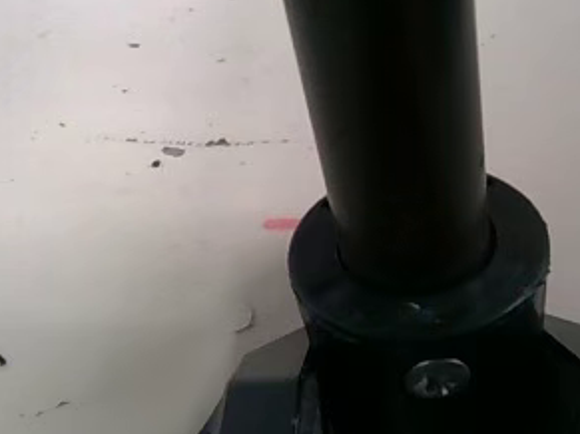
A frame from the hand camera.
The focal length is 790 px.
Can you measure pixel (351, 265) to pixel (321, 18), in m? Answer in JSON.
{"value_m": 0.026}
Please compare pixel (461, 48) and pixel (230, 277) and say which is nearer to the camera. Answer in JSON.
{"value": "pixel (461, 48)"}
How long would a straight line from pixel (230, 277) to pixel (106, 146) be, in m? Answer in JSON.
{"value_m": 0.042}
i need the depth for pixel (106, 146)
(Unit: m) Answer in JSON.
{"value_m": 0.145}
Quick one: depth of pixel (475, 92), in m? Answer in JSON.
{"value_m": 0.070}
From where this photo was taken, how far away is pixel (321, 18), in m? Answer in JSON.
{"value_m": 0.063}
